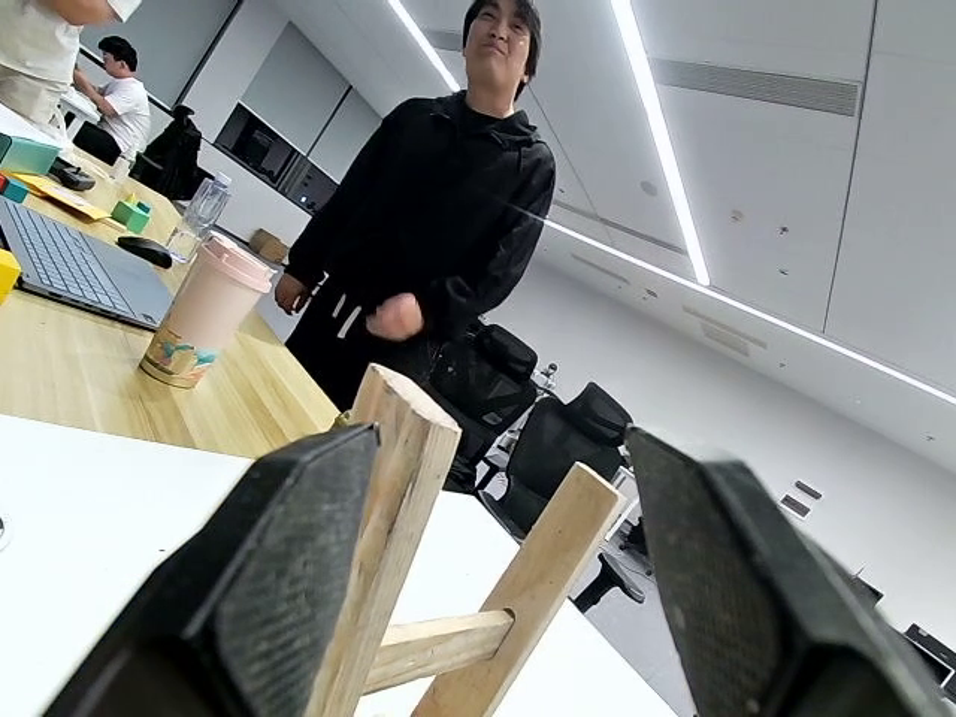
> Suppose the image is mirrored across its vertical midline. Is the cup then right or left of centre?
right
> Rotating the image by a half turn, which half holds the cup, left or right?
right
